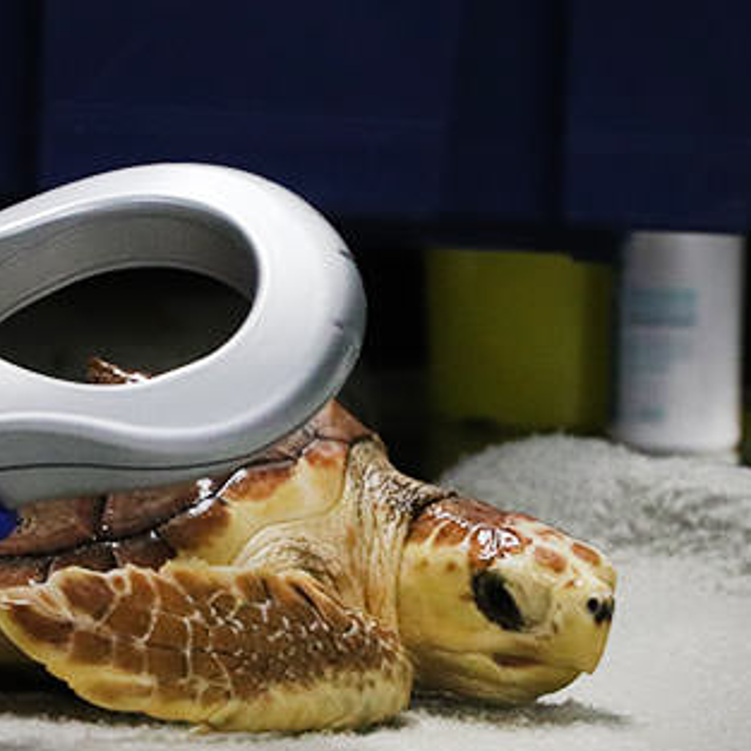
The range from the camera to the yellow container located at 519,339 is 1.36 m.
The real-world distance between the yellow container located at 519,339 and the loggerhead turtle located at 267,591 is approximately 0.59 m.
The yellow container located at 519,339 is approximately 0.11 m in width.
Looking at the loggerhead turtle located at 267,591 and the white bottle in background located at 680,344, the one further back is the white bottle in background.
The estimated width of the white bottle in background located at 680,344 is 0.06 m.
